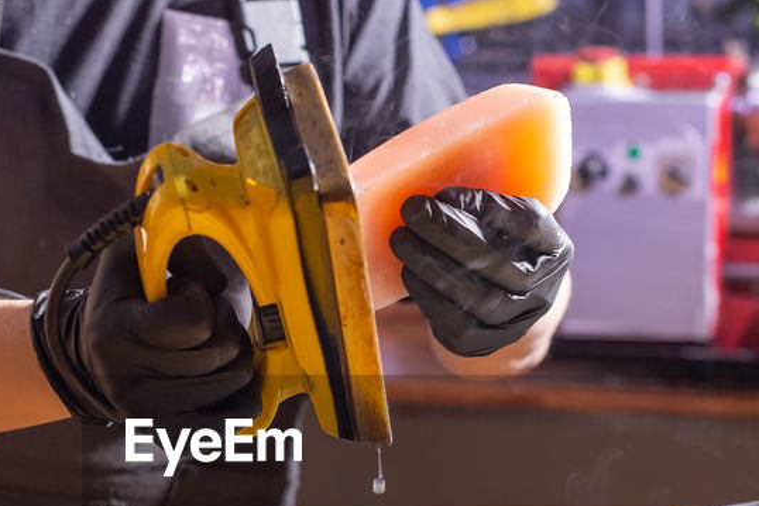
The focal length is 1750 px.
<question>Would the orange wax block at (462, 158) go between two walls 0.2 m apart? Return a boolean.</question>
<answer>true</answer>
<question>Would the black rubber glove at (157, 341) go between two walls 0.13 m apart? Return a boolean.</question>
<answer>true</answer>
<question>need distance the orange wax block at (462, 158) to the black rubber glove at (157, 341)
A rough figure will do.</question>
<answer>18 cm</answer>
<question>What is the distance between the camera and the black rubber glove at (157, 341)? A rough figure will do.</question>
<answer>88 cm</answer>
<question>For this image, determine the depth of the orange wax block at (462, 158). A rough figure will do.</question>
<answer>89 cm</answer>
